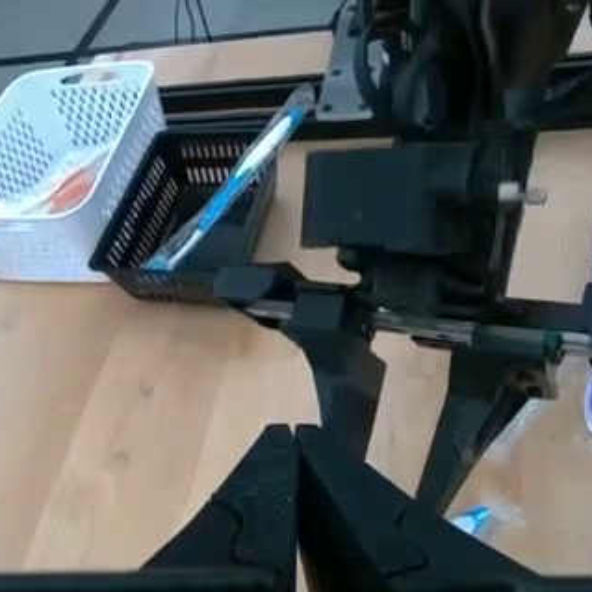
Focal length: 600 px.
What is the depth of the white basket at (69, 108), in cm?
54.2
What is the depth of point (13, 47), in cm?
277.3
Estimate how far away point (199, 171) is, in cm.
51.8
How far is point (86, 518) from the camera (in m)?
0.37
